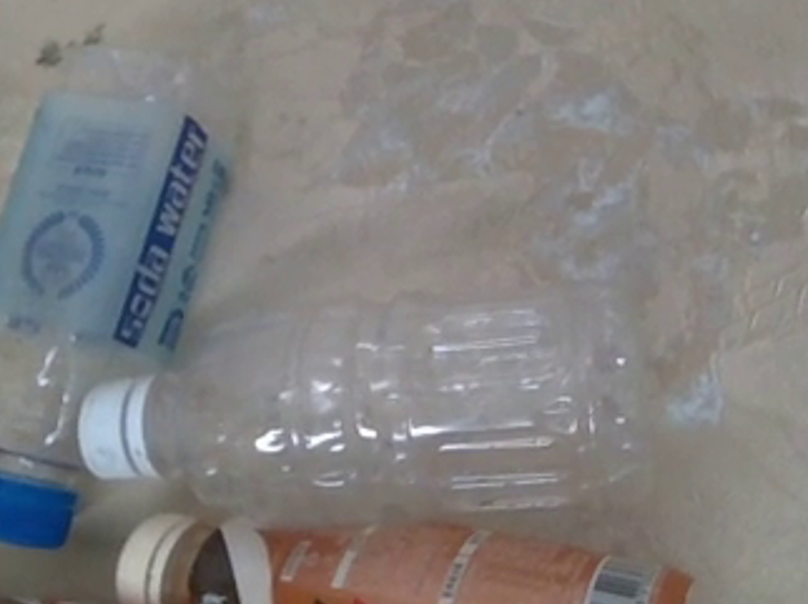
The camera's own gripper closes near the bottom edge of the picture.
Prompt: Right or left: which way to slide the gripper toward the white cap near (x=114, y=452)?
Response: left

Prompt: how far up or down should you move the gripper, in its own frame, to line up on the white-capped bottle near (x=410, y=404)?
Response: 0.084 m down

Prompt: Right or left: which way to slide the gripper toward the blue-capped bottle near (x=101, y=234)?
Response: left

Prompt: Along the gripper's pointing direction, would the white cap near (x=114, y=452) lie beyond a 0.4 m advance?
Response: no

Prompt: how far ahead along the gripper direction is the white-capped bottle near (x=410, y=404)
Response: ~0.137 m

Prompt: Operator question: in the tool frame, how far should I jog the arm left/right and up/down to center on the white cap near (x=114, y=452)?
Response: 0.086 m left; 0.117 m down

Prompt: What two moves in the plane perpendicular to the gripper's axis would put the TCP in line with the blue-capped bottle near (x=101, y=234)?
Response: 0.095 m left; 0.067 m down

